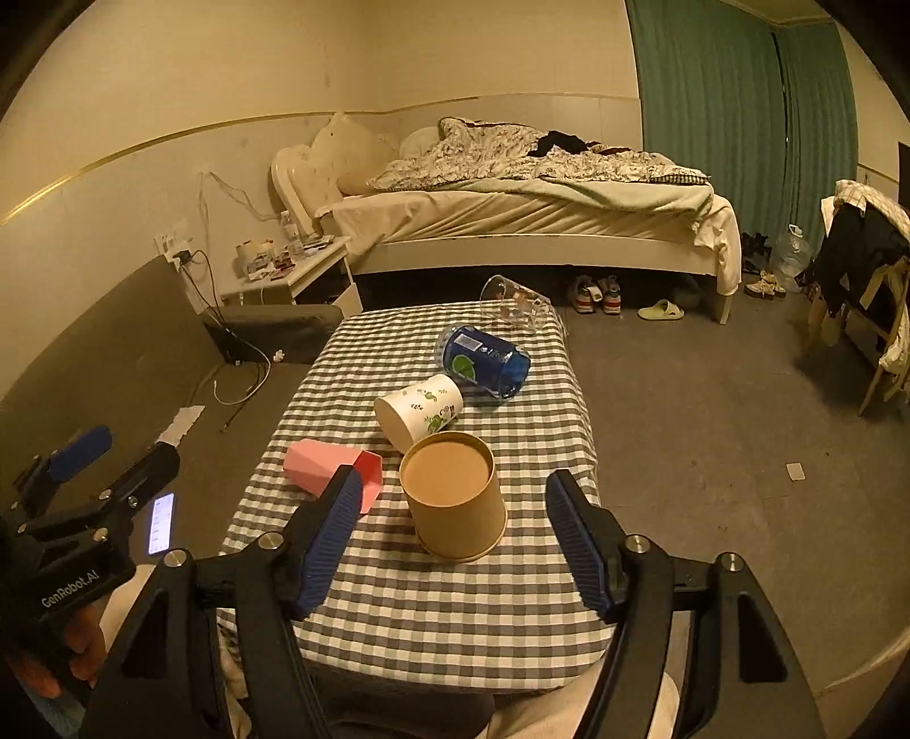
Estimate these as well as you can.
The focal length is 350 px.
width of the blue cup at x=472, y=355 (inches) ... 2.5
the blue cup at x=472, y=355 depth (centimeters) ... 41.6
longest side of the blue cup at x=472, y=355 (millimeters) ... 120
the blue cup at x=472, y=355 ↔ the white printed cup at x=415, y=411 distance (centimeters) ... 10.7
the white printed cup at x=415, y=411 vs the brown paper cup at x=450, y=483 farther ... white printed cup
